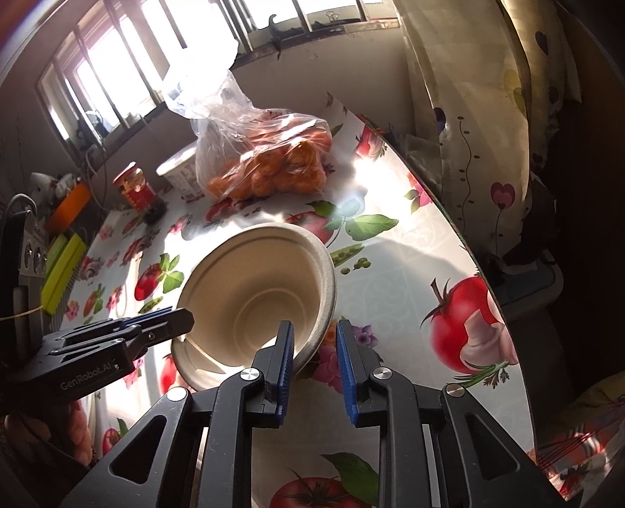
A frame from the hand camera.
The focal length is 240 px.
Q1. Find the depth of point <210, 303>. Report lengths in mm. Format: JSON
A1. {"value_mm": 189}

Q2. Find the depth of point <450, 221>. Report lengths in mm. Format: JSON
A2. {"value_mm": 170}

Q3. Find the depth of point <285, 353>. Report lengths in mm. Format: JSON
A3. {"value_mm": 95}

